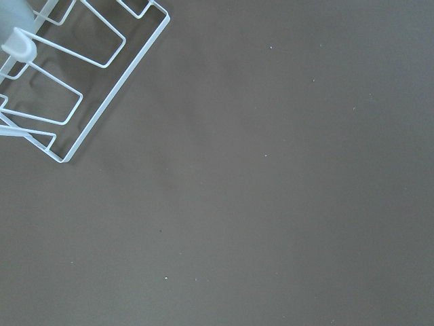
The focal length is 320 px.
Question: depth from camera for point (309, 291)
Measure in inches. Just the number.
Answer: 15.9

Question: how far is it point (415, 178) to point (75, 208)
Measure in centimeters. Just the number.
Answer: 43.2

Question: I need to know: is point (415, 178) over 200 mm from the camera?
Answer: Yes

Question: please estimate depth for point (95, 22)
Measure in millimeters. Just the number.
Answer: 393

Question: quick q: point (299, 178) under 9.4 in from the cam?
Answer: No

